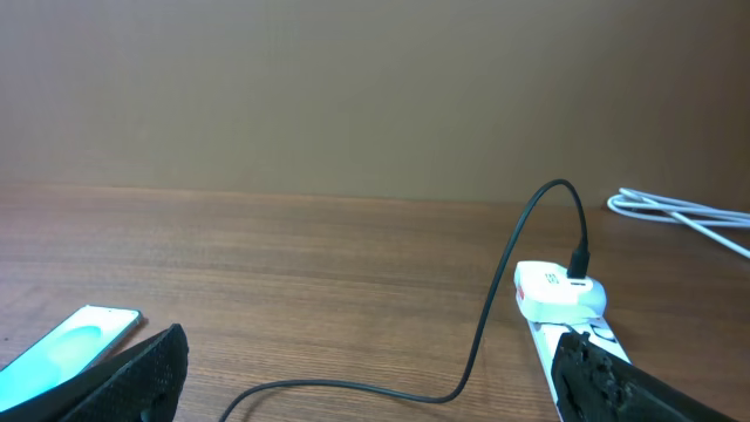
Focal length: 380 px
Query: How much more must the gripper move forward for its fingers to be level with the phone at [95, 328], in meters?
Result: approx. 0.198 meters
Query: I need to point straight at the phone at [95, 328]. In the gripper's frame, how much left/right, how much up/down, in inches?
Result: left by 10.1 inches and down by 6.9 inches
